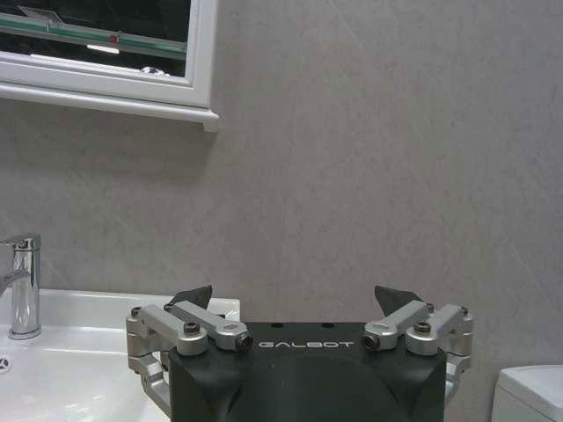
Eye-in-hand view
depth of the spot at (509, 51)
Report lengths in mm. about 785 millimeters
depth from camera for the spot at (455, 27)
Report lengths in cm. about 76.3 centimeters
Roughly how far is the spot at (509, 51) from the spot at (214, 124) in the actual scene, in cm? about 70.9 centimeters
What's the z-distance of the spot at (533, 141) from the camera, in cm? about 80.5 centimeters
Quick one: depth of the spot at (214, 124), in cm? about 64.4 centimeters
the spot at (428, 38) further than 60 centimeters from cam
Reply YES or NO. YES
